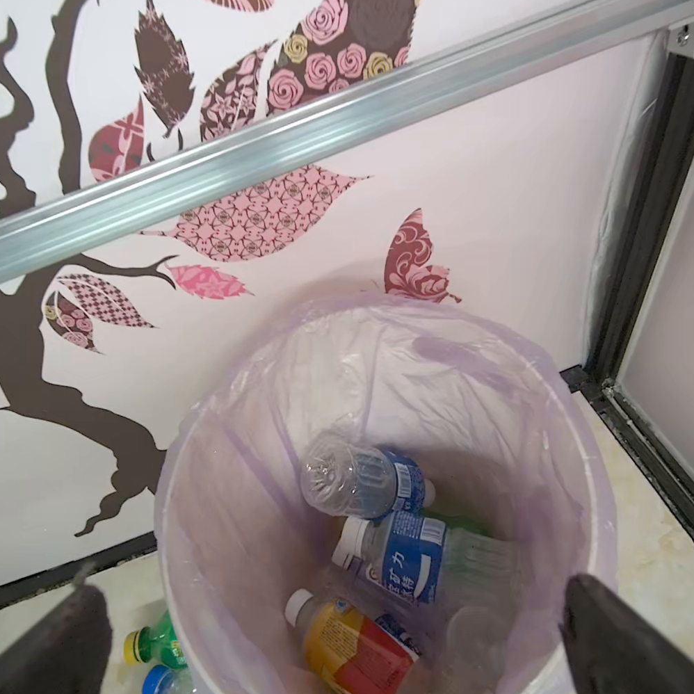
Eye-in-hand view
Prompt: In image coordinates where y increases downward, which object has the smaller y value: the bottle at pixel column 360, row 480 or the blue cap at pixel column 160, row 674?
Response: the bottle

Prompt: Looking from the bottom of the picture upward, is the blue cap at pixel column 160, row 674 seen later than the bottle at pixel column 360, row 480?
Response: no

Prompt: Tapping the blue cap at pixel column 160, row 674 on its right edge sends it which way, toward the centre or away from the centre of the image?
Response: away from the centre

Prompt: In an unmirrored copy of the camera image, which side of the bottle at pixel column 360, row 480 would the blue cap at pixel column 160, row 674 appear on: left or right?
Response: left

